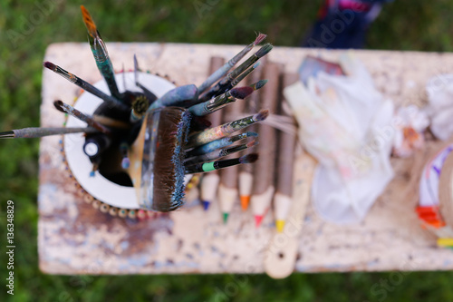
the camera and the colored pencil at <266, 148> less than 120 centimeters apart?
yep
the camera and the crumpled white paper at <345, 141> less than 100 centimeters apart?
yep
the camera and the brush bristle tuft at <89, 22> less than 23 centimeters apart?
nope
the camera and pixel <355, 143> less than 100 centimeters apart?
yep
the camera and pixel <299, 56> less than 90 centimeters apart?
yep
the camera and pixel <120, 256> less than 100 centimeters apart?
yep
Distance, the crumpled white paper at <345, 141> to the colored pencil at <266, 148> in centimeters?
8.8 centimeters
